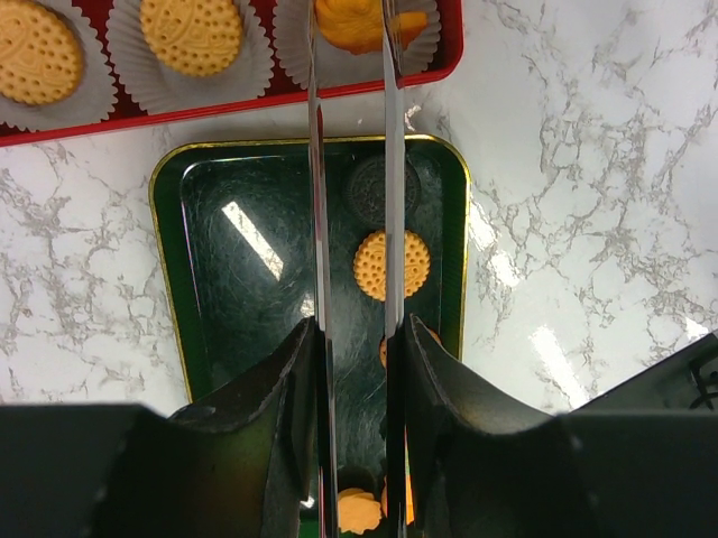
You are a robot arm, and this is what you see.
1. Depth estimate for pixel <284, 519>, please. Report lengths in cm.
7.8 cm
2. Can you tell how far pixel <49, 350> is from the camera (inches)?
11.4 in
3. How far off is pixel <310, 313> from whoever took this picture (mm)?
296 mm
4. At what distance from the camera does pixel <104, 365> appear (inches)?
11.8 in
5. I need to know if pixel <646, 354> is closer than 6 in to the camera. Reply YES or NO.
NO
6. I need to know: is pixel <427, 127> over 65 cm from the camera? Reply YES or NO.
NO
